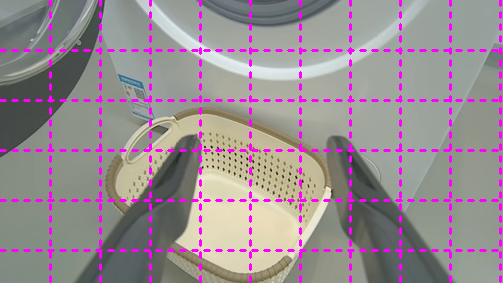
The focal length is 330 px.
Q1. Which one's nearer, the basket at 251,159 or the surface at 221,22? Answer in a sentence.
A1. Between the basket at 251,159 and the surface at 221,22, the one that comes first in depth is the surface at 221,22.

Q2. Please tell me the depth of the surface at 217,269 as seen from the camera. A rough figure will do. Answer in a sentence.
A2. The picture puts the surface at 217,269 at a depth of 360 millimeters.

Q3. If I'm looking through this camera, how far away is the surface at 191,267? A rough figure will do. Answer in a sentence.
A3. Along the camera's viewing axis, the surface at 191,267 is 393 millimeters out.

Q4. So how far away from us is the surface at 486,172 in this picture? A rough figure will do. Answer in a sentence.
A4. The picture puts the surface at 486,172 at a depth of 617 millimeters.

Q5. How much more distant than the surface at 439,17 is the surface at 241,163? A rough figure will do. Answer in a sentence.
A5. Measured from the camera, the surface at 241,163 sits behind the surface at 439,17 by 257 millimeters.

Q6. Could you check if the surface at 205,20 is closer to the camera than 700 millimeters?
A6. Yep

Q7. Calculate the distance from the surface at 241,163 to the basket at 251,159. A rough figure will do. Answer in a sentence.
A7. The 3D distance between the surface at 241,163 and the basket at 251,159 comes to 27 millimeters.

